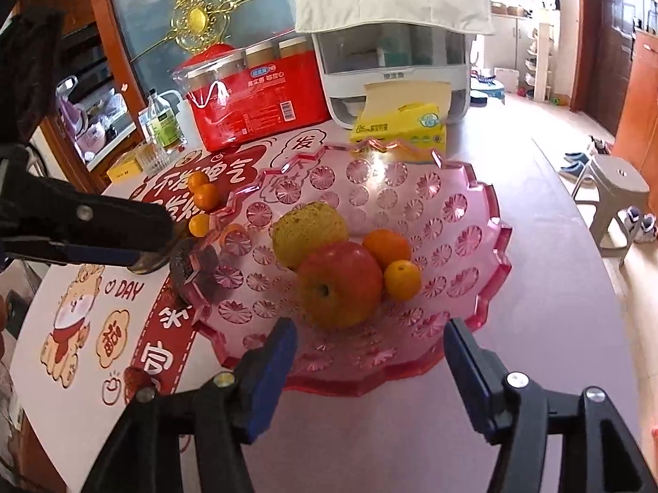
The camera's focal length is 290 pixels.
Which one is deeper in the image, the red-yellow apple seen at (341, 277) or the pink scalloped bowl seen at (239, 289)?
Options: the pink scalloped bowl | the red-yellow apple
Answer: the pink scalloped bowl
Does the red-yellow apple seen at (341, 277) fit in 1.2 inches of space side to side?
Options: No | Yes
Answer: No
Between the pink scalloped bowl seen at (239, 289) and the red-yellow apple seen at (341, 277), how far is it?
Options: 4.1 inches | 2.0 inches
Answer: 4.1 inches
